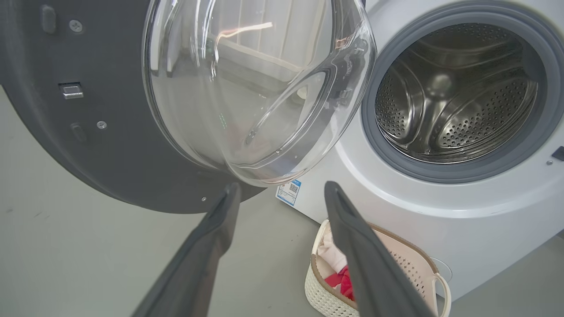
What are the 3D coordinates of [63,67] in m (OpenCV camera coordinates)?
(-0.146, -0.057, 0.138)

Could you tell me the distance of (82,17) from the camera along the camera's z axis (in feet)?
0.44

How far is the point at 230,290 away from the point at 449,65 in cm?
86.4

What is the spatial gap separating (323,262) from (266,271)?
15.3 centimetres

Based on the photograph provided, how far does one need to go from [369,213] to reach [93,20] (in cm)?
62.1

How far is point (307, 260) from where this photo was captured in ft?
1.99

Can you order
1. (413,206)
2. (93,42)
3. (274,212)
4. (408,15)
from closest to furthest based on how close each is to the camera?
(93,42) → (408,15) → (413,206) → (274,212)

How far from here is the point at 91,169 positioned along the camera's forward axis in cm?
18.1

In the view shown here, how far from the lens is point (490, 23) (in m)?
0.33

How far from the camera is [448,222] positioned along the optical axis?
0.47 m

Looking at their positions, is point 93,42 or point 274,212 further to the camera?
point 274,212

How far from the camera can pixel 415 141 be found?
0.77 m

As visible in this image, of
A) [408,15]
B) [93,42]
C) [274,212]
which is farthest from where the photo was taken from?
[274,212]

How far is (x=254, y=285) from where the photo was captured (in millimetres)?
528

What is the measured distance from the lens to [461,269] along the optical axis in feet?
1.64

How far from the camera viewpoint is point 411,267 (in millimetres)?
537

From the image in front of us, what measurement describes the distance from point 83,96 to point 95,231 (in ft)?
1.88

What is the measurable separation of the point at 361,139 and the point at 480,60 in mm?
410

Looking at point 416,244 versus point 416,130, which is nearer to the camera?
point 416,244

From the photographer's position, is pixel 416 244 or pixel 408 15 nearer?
pixel 408 15

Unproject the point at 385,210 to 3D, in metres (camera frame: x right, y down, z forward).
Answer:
(0.269, 0.150, 0.546)

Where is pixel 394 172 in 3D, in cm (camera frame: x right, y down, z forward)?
(27.4, 5.0, 51.5)

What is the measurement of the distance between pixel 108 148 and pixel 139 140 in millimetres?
24
